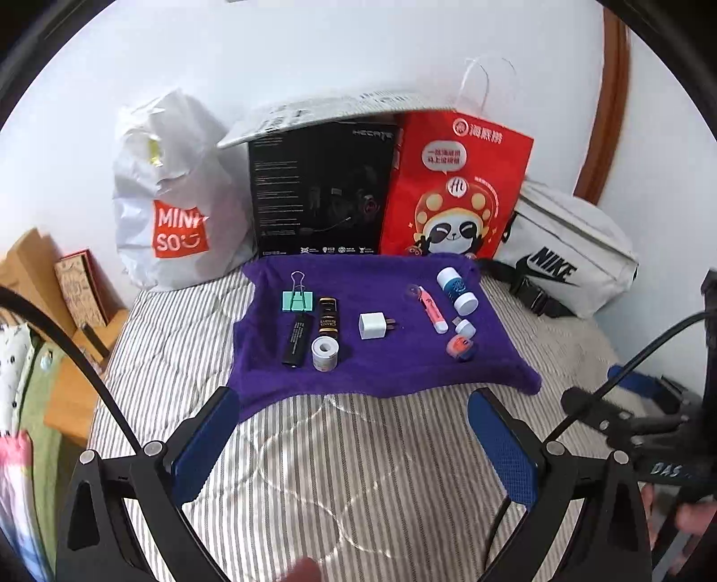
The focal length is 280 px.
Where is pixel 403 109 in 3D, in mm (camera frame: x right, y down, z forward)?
(54, -219, 236)

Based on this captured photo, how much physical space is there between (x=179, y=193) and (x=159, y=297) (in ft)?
0.68

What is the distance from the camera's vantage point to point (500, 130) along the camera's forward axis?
313mm

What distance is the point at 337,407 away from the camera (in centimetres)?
29.1

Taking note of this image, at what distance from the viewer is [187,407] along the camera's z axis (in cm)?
26.5

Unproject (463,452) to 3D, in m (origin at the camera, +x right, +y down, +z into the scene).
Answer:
(0.120, 0.156, 0.257)

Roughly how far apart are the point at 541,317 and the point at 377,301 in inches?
12.22

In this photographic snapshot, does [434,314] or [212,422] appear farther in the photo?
[434,314]

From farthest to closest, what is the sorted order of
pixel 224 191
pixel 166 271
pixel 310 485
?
pixel 166 271 > pixel 224 191 > pixel 310 485

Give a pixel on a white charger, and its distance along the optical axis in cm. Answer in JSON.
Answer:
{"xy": [371, 326], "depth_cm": 33.5}

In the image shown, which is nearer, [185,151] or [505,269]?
[185,151]

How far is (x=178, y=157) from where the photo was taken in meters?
0.23

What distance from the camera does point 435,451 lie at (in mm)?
258

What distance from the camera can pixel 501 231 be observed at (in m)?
0.45

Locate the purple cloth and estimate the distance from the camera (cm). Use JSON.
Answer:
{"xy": [381, 358], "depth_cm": 33.3}

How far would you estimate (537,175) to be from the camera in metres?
0.47

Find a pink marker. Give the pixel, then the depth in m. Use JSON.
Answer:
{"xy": [434, 311], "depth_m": 0.382}

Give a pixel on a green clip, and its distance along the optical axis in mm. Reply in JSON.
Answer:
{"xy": [297, 301], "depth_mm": 373}

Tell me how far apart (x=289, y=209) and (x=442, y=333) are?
29.1cm

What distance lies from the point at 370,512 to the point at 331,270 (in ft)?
1.09

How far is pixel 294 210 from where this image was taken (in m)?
0.40
